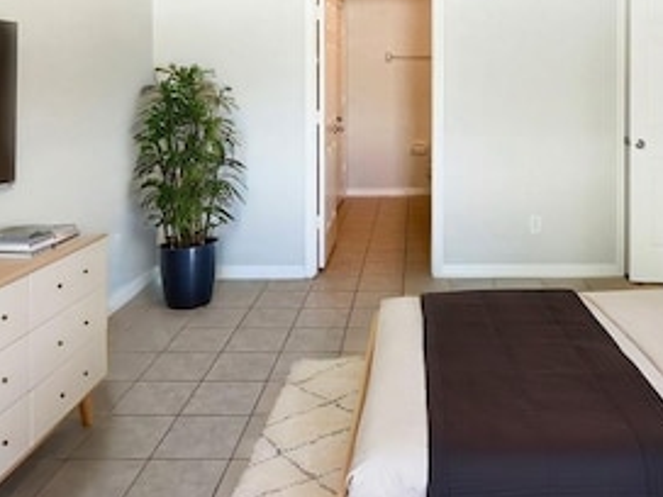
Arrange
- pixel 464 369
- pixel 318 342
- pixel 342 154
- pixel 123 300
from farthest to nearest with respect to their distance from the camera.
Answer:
1. pixel 342 154
2. pixel 123 300
3. pixel 318 342
4. pixel 464 369

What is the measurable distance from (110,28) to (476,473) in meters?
3.44

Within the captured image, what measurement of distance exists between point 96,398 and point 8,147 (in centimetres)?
118

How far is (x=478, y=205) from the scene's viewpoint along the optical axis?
4.71 meters

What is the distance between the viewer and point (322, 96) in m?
4.92

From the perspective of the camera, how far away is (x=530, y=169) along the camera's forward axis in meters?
4.57

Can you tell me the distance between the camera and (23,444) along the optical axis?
2.74m

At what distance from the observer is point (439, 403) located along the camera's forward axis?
2016 millimetres

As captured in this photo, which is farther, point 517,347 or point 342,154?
point 342,154

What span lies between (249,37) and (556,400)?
11.6 feet

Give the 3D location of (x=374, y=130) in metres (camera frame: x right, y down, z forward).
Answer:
(0.54, -1.44, 8.17)

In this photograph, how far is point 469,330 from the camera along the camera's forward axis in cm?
255

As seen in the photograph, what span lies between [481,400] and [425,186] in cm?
643

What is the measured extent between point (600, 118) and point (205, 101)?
2.64 m

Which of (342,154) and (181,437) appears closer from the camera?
(181,437)

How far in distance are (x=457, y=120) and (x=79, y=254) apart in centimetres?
257

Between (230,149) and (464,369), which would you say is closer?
(464,369)

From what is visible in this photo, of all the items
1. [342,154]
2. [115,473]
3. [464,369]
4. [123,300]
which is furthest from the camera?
[342,154]

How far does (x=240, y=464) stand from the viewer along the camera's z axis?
287 cm

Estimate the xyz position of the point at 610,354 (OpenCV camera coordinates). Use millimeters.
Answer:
(927, 347, 2227)

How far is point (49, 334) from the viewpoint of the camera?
2850 millimetres

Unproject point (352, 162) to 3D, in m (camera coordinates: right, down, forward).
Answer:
(0.29, -1.06, 8.27)

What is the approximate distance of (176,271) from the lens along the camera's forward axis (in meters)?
4.48
